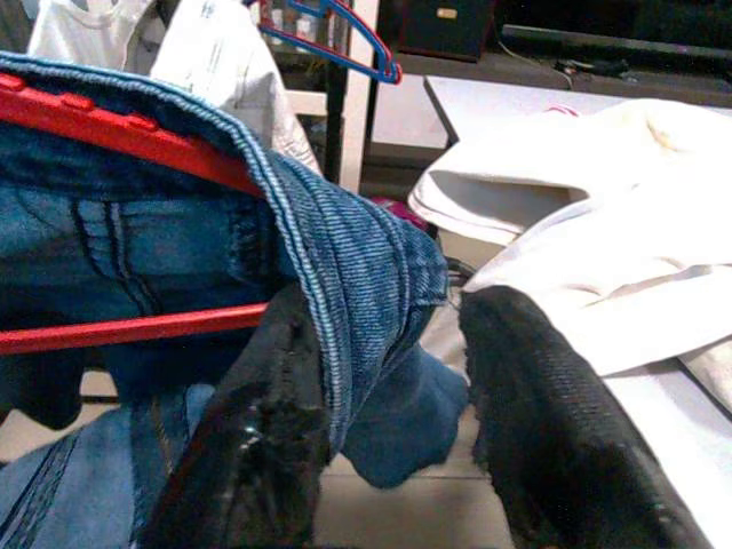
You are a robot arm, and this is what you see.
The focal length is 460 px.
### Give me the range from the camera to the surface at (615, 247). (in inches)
~11.9 inches

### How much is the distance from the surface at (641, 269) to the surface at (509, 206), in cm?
~12.3 centimeters

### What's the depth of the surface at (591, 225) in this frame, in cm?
~31.7 centimeters

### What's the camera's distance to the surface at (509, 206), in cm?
~38.9 centimeters

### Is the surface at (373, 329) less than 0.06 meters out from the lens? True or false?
False

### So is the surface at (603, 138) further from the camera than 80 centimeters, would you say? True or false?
False

